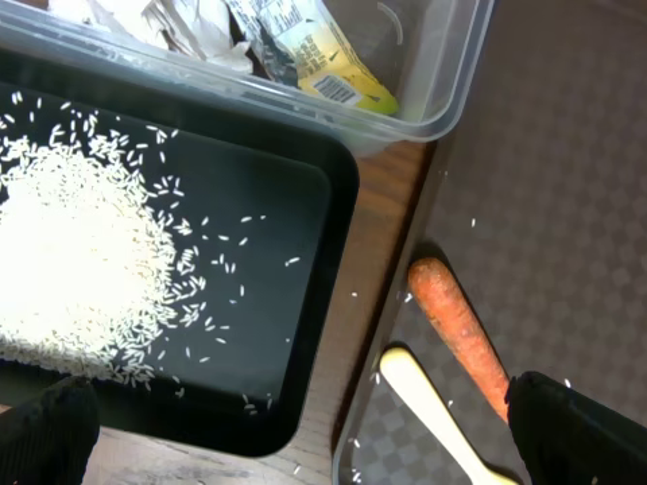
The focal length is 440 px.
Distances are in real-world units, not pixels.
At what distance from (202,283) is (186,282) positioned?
0.033 ft

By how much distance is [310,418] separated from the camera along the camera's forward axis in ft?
0.947

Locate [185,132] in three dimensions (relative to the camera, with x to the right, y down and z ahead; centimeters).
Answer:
(-8.8, -7.0, 27.5)

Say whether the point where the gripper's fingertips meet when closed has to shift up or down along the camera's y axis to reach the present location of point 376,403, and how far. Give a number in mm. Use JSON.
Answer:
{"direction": "down", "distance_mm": 73}

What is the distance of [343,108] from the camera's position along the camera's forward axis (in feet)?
0.643

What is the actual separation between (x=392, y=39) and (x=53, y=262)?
264 millimetres

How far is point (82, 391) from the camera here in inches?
3.57

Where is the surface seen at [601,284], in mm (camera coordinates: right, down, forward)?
(195, 30, 316)

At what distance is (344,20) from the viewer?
0.293 meters

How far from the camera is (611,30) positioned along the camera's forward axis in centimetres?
32.0

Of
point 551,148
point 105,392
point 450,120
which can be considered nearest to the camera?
point 450,120

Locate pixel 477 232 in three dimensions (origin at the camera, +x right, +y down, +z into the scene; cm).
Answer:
(10.5, -0.7, 30.4)

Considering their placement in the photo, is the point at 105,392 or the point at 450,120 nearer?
the point at 450,120

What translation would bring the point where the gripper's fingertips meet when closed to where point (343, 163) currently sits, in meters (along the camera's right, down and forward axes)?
(0.017, -0.081, 0.166)

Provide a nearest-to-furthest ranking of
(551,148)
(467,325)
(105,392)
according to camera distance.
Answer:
(105,392)
(467,325)
(551,148)

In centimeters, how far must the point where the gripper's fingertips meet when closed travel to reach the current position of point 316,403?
20.7

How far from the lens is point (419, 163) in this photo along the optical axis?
0.301 metres

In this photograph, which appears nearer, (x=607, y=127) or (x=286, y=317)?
(x=286, y=317)

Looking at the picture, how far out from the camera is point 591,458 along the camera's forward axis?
2.69 inches

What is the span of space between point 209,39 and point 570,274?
283 millimetres

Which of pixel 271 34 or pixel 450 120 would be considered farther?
pixel 271 34

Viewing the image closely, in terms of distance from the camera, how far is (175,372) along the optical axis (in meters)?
0.272

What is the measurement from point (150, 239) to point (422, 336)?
0.620ft

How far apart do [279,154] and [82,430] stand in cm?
21.6

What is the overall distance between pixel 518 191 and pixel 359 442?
0.660 ft

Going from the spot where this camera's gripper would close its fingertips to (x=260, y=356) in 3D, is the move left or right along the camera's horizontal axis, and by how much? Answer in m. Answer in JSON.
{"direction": "left", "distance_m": 0.035}

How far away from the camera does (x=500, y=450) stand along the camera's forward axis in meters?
0.304
